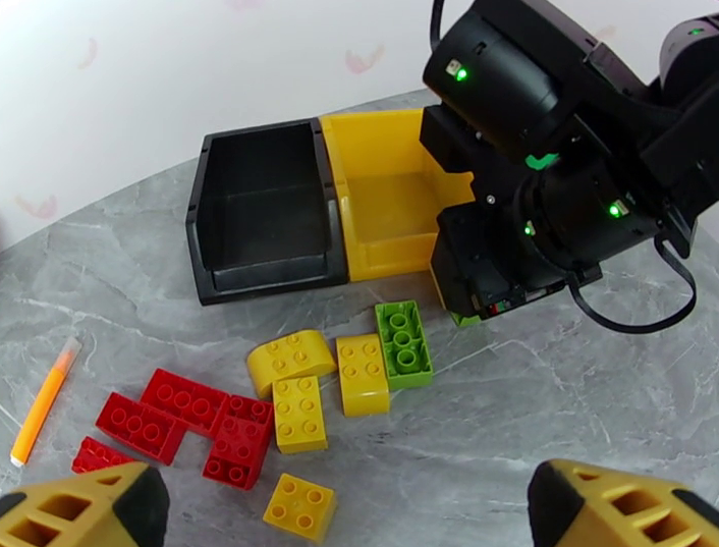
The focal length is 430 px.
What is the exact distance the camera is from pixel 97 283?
375 mm

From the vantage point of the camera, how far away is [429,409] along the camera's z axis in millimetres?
290

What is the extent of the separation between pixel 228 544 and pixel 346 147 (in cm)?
37.7

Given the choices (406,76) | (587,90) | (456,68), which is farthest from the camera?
(406,76)

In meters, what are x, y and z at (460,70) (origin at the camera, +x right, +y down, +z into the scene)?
(0.043, -0.085, 0.162)

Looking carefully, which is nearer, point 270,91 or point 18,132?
point 18,132

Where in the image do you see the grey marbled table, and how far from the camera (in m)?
(524,388), 0.296 m

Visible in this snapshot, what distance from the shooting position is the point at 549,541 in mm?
76

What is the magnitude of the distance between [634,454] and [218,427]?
306mm

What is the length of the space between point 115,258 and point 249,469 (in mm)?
280

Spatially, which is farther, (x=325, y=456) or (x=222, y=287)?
(x=222, y=287)

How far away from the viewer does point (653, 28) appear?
0.41 m

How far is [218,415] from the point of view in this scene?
26.3cm

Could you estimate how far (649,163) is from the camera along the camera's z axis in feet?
0.42

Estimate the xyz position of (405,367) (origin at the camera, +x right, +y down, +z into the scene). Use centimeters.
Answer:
(3.2, 6.5, 29.3)

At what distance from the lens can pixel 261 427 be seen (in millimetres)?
263

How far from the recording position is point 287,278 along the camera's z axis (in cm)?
33.0

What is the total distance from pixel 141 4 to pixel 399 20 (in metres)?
0.36
